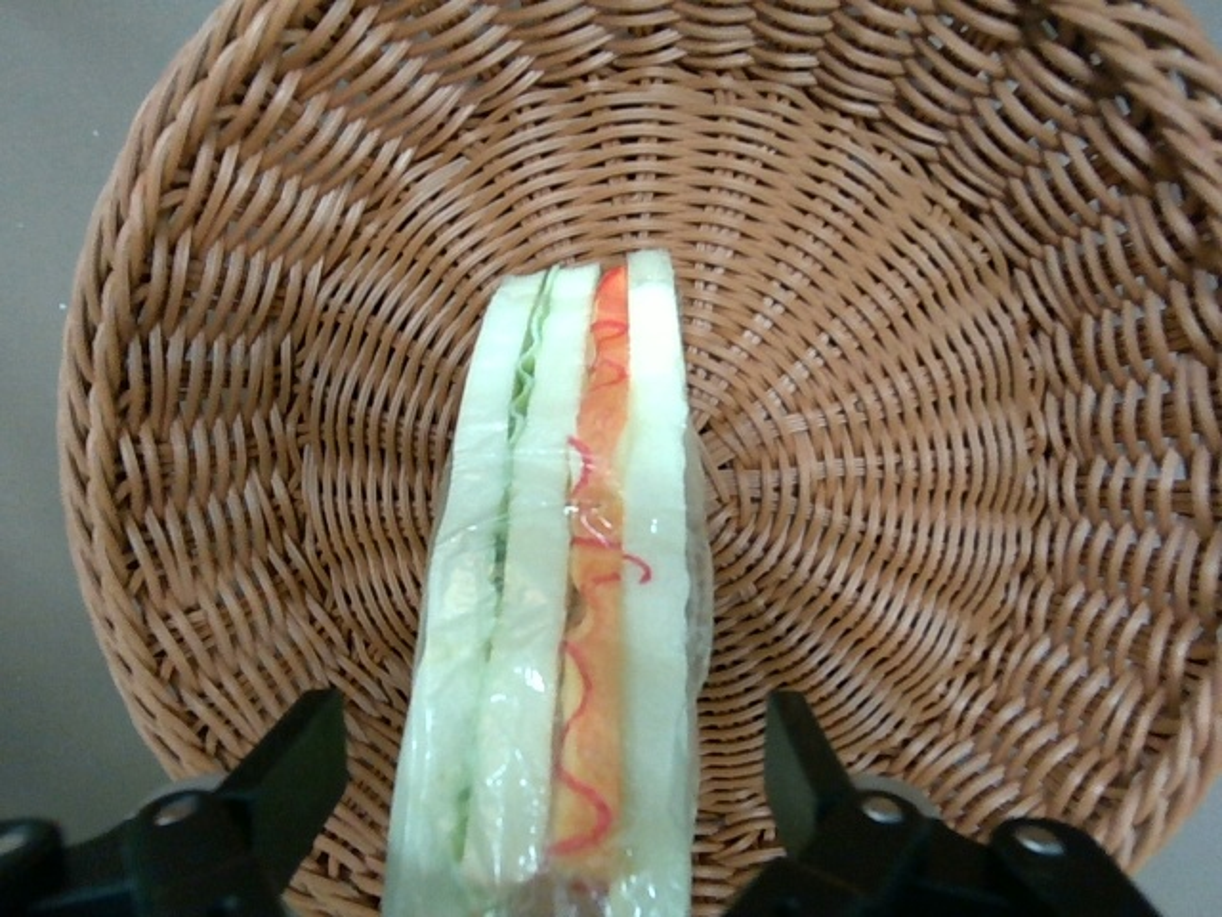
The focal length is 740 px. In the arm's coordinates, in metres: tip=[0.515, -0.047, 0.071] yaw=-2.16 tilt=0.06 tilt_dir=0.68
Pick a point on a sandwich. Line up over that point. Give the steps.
Sandwich: at (564, 650)
Where the gripper would land: (561, 705)
Error right in the image ≈ 0.005 m
Error up in the image ≈ 0.026 m
Image right, in the arm's axes = (cos(yaw), sin(yaw)) = (cos(-2.16), sin(-2.16)) = (-0.556, -0.831)
Image up, in the arm's axes = (-sin(yaw), cos(yaw)) = (0.831, -0.556)
Move = error right × image right + error up × image up = 0.005 × (-0.556, -0.831) + 0.026 × (0.831, -0.556) = (0.019, -0.019) m
Goal = tip + move = (0.515, -0.047) + (0.019, -0.019) = (0.534, -0.066) m
Length of the move = √(0.019² + (-0.019)²) = 0.027 m
Lined up already (within 0.02 m)? 0.027 ≥ 0.02, so no
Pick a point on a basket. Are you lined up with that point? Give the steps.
Basket: at (955, 383)
Where the gripper would land: (561, 705)
Error right in the image ≈ 0.102 m
Error up in the image ≈ 0.068 m
Image right, in the arm's axes = (cos(yaw), sin(yaw)) = (cos(-2.16), sin(-2.16)) = (-0.556, -0.831)
Image up, in the arm's axes = (-sin(yaw), cos(yaw)) = (0.831, -0.556)
Move = error right × image right + error up × image up = 0.102 × (-0.556, -0.831) + 0.068 × (0.831, -0.556) = (0.000, -0.123) m
Goal = tip + move = (0.515, -0.047) + (0.000, -0.123) = (0.515, -0.170) m
Length of the move = √(0.000² + (-0.123)²) = 0.123 m
Lined up (within 0.02 m)? 0.123 ≥ 0.02, so no
